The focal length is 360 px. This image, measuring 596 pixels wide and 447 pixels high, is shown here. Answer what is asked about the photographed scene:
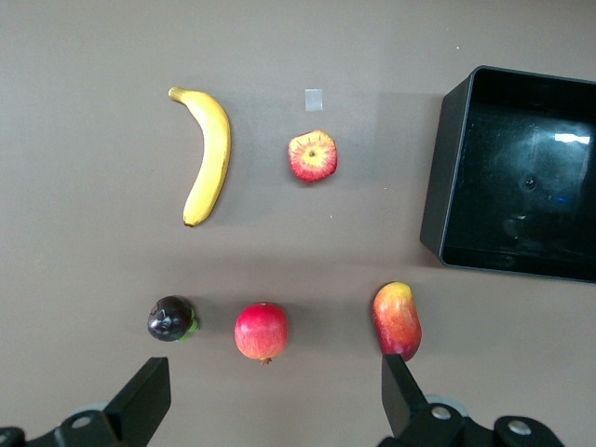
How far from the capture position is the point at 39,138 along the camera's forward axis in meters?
0.504

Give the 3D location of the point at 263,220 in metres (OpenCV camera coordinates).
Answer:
(-0.055, -0.011, 0.531)

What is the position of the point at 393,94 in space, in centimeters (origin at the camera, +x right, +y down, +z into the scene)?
(13.2, -18.9, 51.2)

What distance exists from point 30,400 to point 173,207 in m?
0.384

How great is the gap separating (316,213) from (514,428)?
444 mm

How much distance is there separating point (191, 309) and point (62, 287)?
0.198 meters

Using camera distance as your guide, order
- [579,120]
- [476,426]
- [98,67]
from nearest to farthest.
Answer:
[476,426] < [98,67] < [579,120]

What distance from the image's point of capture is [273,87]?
1.656 ft

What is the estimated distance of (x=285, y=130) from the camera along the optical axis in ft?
1.686

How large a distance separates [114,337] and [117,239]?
153 mm

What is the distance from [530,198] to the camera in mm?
539

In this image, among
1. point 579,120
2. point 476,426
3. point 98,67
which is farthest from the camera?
point 579,120

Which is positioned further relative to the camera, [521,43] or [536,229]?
[536,229]

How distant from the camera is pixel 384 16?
49.6cm

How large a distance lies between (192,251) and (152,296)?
9.3 cm

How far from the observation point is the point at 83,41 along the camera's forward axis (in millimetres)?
488

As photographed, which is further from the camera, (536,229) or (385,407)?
(536,229)

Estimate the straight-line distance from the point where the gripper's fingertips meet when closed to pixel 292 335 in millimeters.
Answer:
406

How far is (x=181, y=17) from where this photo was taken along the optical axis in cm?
48.8

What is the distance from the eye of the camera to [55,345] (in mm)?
547

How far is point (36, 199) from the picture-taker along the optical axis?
0.516 meters

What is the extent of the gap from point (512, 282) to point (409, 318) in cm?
18.7

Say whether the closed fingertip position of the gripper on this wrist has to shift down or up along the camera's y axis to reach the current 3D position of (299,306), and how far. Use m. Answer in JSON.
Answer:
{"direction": "down", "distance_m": 0.059}

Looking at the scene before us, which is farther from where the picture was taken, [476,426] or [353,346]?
[353,346]

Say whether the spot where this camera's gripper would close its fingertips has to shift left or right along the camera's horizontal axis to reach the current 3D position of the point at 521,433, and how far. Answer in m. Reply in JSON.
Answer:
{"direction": "right", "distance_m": 0.067}

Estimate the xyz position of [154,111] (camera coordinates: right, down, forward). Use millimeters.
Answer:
(-206, -163, 505)

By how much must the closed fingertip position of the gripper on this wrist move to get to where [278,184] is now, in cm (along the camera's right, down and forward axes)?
(-2.2, -12.4, 36.0)
